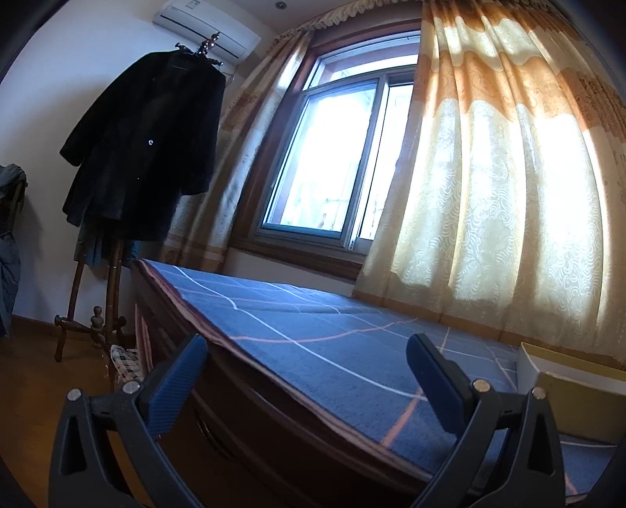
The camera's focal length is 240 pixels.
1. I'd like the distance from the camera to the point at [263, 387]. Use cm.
9.1
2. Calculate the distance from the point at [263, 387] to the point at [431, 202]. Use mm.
650
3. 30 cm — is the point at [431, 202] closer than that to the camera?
No.
